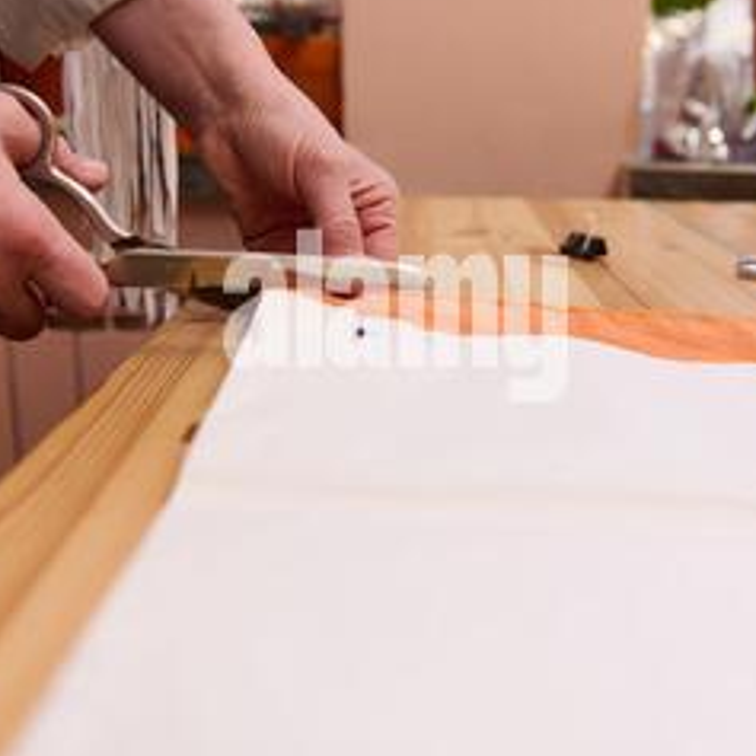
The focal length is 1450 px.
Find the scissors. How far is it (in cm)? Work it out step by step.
Position in the image: (189, 263)
Edge pixels: (20, 177), (422, 288)
Span in the image = sqrt((422 - 20)^2 + (288 - 177)^2) = 417 px
Actual span ≈ 19.4 cm
Distance from the camera = focal length * actual span / span in the image = 1450 * 19.4 / 417 = 67.5 cm
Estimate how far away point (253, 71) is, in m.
0.773
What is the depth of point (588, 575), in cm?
42.4
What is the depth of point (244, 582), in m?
0.422
